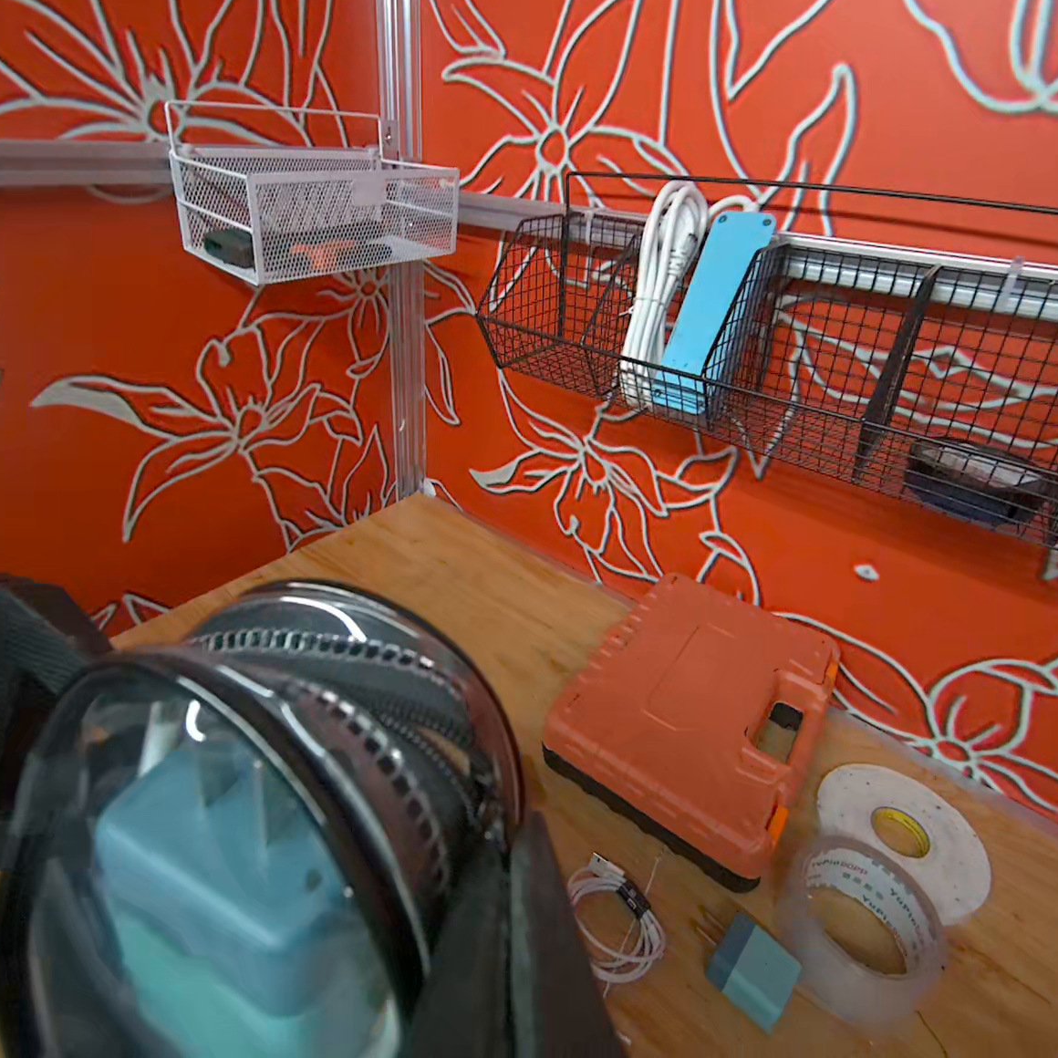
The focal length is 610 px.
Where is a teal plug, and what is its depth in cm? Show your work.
Location: (752, 969)
Endpoints: (730, 999), (779, 945)
Size in pixels = sqrt((779 - 730)^2 + (999 - 945)^2) = 73 px
Real size: about 4.5 cm
Depth = focal length * real size / size in pixels = 610 * 4.5 / 73 = 37.6 cm
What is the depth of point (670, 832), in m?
0.468
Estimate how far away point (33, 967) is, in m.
0.098
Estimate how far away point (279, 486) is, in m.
0.816
